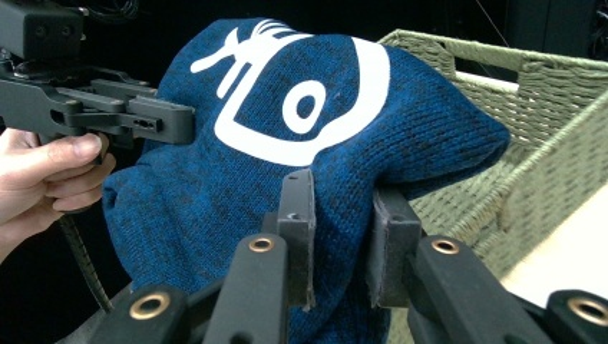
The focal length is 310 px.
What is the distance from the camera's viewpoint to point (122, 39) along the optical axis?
75.7 cm

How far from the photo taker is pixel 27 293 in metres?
0.986

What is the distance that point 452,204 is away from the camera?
338mm

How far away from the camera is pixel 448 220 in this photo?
326 mm

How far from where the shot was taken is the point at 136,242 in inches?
6.13

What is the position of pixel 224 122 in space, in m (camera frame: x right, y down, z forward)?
(-0.041, -0.026, 0.162)

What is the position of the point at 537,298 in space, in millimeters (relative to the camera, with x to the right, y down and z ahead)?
(192, 105, 255)

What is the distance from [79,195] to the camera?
0.818 ft

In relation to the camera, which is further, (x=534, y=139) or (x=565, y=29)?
(x=565, y=29)

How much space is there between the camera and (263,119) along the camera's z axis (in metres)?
0.147

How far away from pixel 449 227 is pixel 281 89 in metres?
0.255

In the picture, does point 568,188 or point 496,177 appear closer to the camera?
point 568,188

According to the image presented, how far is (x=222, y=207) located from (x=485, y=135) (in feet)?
0.337

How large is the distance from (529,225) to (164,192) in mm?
273

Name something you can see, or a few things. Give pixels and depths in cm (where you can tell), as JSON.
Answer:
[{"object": "basket", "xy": [545, 144]}, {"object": "fabric", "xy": [287, 129], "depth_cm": 13.5}]

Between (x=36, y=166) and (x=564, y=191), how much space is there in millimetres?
396

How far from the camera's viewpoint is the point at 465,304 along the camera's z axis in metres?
0.052

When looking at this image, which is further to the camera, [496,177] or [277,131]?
[496,177]
